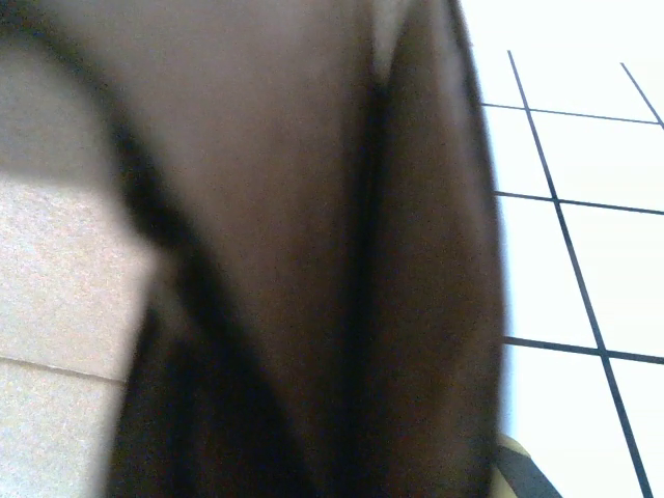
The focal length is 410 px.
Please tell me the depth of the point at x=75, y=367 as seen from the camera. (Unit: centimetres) 17 centimetres
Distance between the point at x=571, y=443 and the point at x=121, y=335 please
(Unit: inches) 8 inches
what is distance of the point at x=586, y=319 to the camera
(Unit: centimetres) 19 centimetres
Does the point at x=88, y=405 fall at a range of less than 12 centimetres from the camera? Nope
